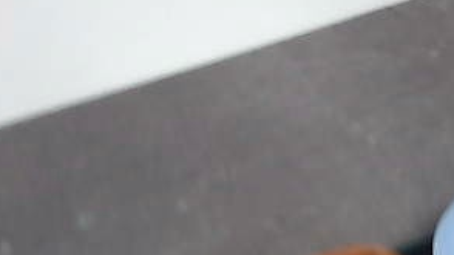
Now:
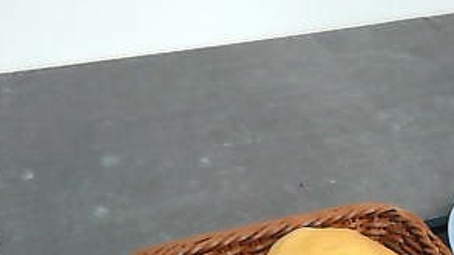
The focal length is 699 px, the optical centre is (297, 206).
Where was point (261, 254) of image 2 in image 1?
out of view
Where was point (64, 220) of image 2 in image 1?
out of view
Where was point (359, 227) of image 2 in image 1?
out of view
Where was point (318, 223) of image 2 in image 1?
out of view
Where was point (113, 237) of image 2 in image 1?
out of view
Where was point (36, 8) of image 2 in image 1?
out of view
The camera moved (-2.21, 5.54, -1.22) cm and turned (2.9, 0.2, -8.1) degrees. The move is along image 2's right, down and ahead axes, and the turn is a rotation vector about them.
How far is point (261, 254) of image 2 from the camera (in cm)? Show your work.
In image 1: out of view, so can't triangulate
Depth ≈ 43.3 cm
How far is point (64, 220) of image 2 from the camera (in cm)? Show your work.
In image 1: out of view, so can't triangulate
Depth ≈ 53.7 cm
